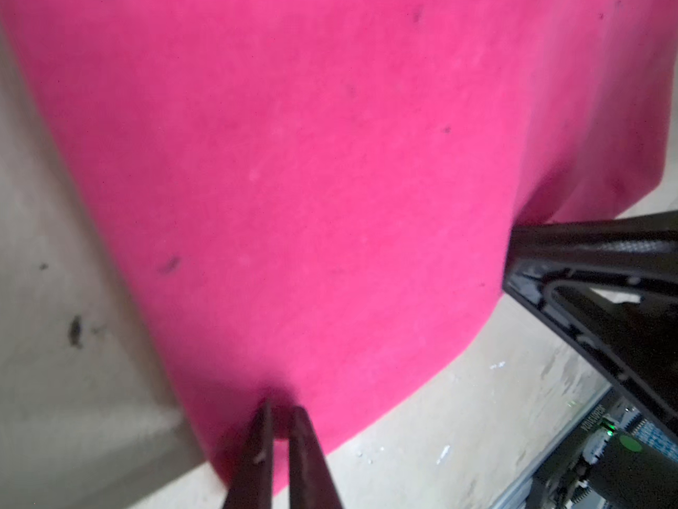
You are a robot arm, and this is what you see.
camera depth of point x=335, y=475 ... 137 mm
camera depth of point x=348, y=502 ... 152 mm
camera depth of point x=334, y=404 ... 115 mm
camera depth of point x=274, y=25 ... 52 mm
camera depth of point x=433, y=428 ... 178 mm
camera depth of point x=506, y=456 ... 268 mm
